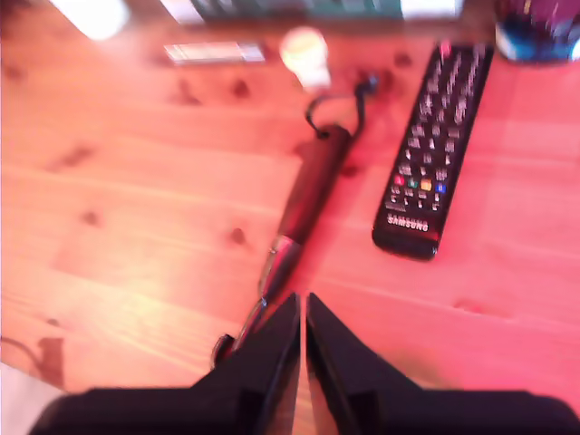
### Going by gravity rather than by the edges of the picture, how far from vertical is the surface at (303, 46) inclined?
87 degrees

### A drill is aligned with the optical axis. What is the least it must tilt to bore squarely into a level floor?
31 degrees

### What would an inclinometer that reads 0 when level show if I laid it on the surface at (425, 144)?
2 degrees

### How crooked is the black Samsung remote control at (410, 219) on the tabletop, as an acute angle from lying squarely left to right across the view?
68 degrees

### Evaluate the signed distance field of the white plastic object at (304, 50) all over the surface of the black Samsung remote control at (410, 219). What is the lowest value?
8.3 cm

